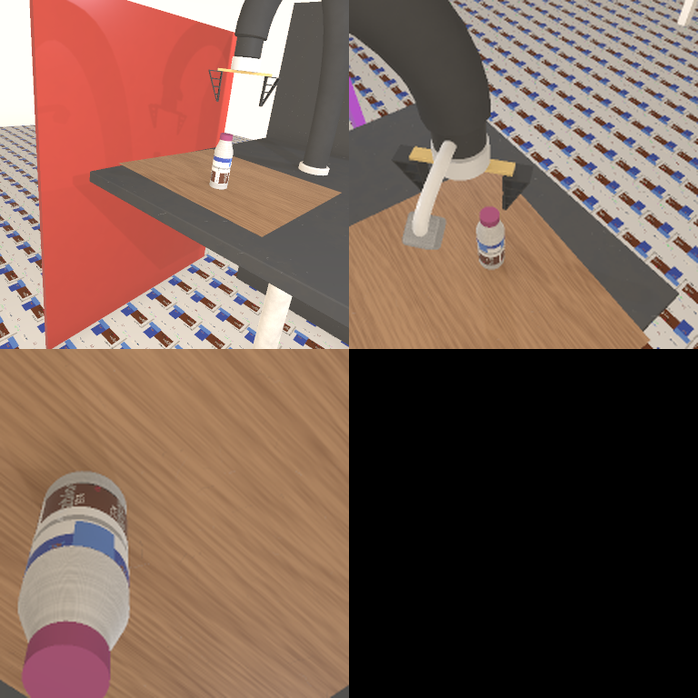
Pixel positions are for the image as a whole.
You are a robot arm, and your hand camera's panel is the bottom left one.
What distance separates the bottle @ (x=75, y=591) from the point at (x=227, y=541)? Measure in centimeters. 13.4 cm
What's the camera depth reading for the bottle @ (x=75, y=591)? Measure in centimeters. 21.0 cm
Where along the depth axis is the point at (x=85, y=543), counting from the camera? Measure in centimeters. 23.5 cm
